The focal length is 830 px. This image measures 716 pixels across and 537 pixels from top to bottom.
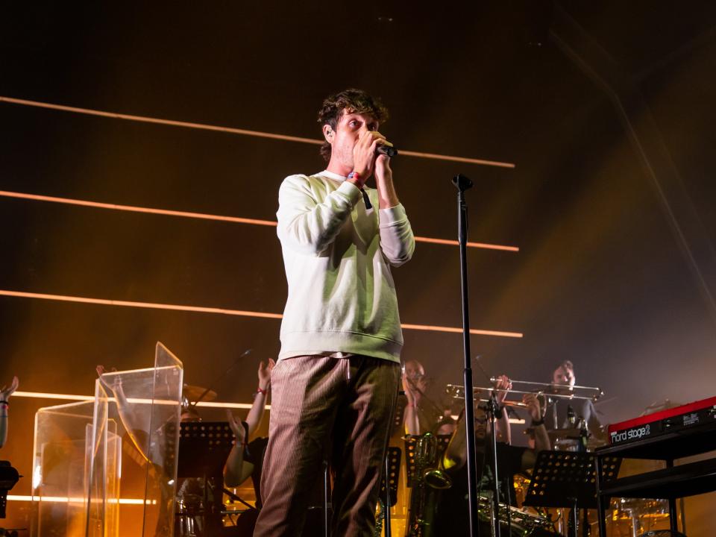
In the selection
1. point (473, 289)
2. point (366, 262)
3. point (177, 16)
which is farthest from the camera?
point (473, 289)

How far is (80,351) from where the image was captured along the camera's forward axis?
21.0 ft

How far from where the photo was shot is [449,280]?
7.32 m

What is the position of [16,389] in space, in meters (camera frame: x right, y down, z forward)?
(-2.51, 0.89, 6.12)

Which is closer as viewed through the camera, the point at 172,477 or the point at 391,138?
the point at 172,477

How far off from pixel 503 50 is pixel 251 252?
2.65m

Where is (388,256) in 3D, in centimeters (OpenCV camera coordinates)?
(8, -3, 232)

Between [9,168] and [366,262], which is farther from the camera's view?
[9,168]

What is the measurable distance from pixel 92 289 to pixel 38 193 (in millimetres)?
852

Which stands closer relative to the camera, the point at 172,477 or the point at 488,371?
the point at 172,477

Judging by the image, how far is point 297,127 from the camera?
715cm

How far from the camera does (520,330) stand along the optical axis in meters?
7.41

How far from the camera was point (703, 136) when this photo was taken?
6070 mm

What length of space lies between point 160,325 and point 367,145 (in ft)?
15.1

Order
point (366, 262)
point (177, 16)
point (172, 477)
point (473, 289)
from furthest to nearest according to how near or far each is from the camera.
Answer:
point (473, 289)
point (177, 16)
point (172, 477)
point (366, 262)

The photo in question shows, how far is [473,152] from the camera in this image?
748cm

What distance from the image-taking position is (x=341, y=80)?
6.90 m

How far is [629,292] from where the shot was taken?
23.1 ft

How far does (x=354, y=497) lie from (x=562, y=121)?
5897 mm

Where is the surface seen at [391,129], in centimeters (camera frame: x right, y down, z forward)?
(30, -121, 727)

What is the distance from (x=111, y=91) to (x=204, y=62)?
782mm

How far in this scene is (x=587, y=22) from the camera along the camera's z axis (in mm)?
6602

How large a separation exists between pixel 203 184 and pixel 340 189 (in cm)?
482
